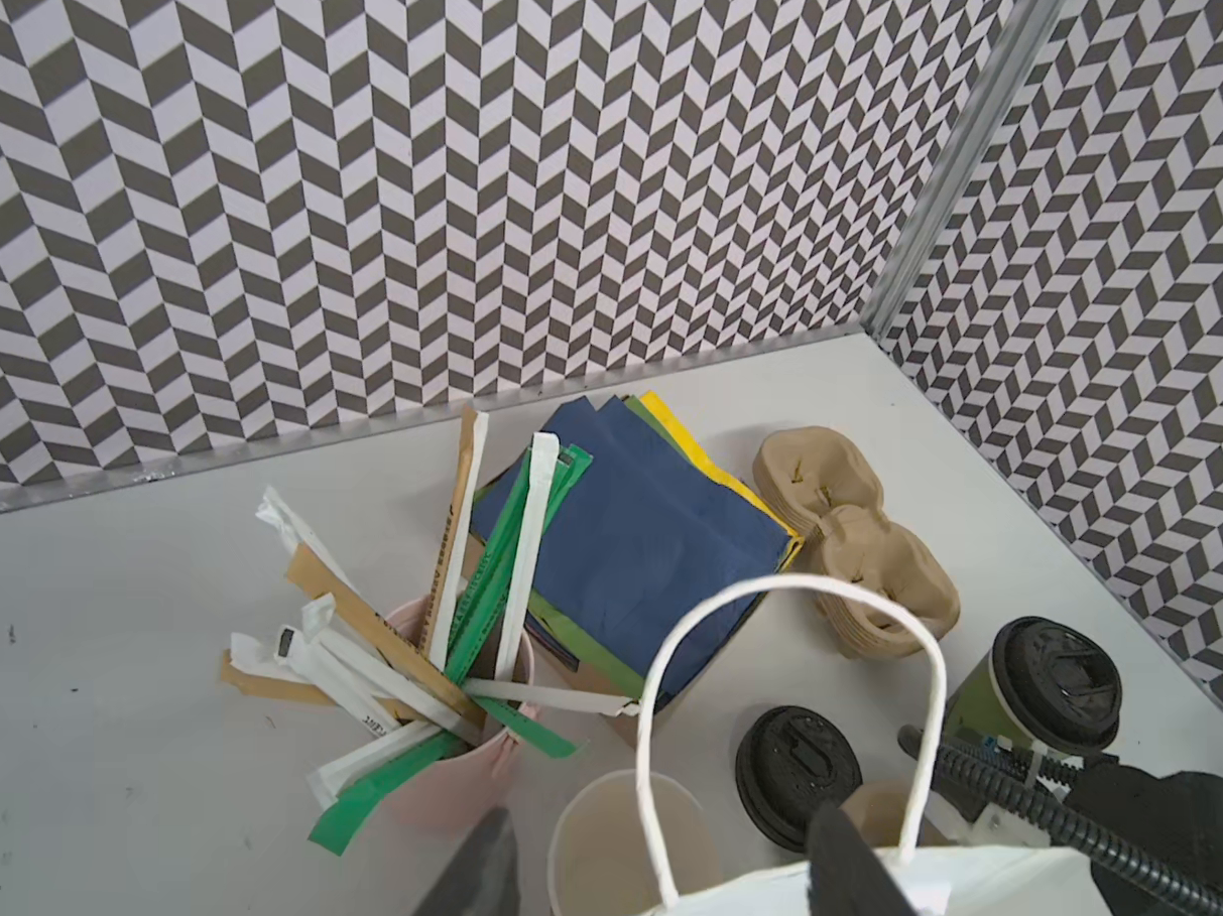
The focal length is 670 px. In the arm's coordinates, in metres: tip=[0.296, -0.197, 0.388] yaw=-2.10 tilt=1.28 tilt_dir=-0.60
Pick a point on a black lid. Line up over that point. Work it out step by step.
Black lid: at (796, 769)
Spot straight below the gripper: below the image
Gap right in the image ≈ 0.186 m
Gap up in the image ≈ 0.157 m
Image right, in the arm's axes = (cos(yaw), sin(yaw)) = (cos(-2.10), sin(-2.10)) = (-0.505, -0.863)
Image up, in the arm's axes = (-sin(yaw), cos(yaw)) = (0.863, -0.505)
Move = gap right × image right + gap up × image up = 0.186 × (-0.505, -0.863) + 0.157 × (0.863, -0.505) = (0.042, -0.240) m
Target = tip + move = (0.296, -0.197) + (0.042, -0.240) = (0.338, -0.437) m
Distance to move = √(0.042² + (-0.240)²) = 0.244 m
Lined up before moving (within 0.02 m)? 0.244 ≥ 0.02, so no
